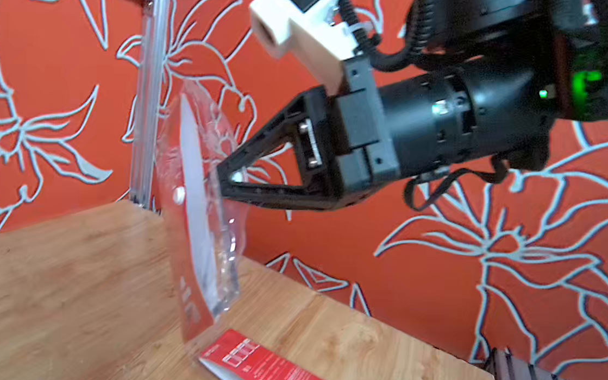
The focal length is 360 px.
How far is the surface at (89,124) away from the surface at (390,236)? Approximately 57.1 cm.
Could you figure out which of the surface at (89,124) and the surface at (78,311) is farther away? Looks like the surface at (89,124).
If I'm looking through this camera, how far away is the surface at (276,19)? Roughly 24.6 cm.
